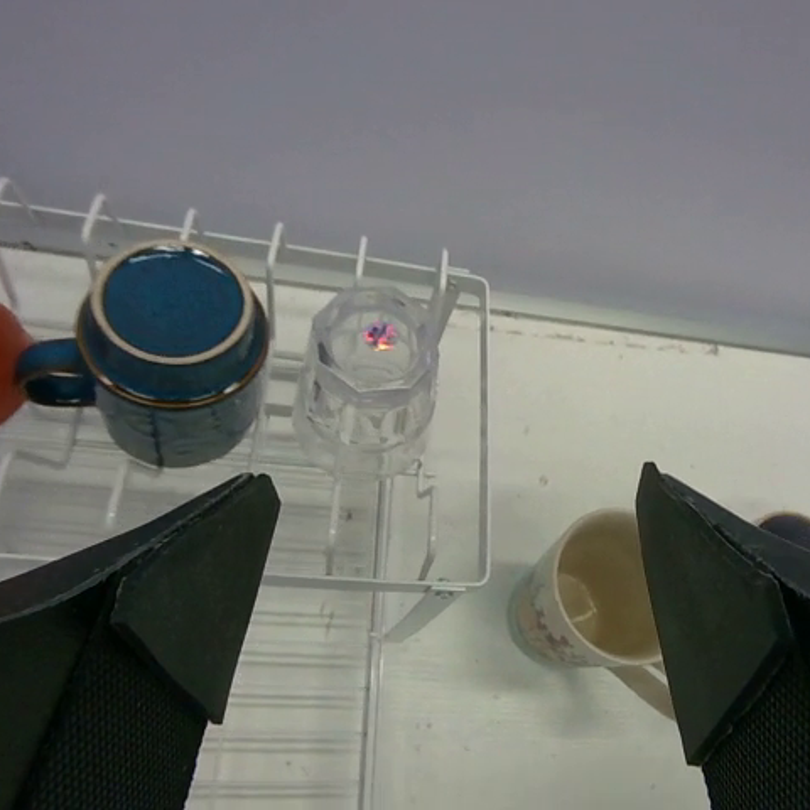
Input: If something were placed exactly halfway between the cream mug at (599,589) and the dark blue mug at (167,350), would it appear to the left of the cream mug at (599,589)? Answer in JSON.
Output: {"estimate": "yes"}
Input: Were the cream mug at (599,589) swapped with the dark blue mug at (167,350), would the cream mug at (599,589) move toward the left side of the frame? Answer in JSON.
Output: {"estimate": "yes"}
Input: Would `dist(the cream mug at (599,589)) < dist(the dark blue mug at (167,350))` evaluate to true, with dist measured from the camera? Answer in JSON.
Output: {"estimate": "no"}
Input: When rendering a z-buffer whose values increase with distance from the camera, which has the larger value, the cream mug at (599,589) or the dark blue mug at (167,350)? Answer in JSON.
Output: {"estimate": "the cream mug"}
